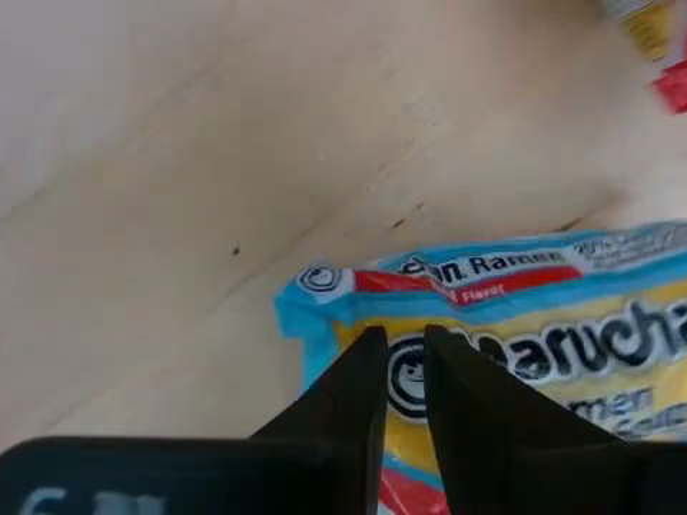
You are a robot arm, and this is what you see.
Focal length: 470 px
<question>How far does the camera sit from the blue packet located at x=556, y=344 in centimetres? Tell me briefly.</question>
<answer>11.9 centimeters or so.</answer>
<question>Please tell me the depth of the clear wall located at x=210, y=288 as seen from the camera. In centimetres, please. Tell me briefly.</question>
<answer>I don't see the clear wall anywhere in the frame.</answer>
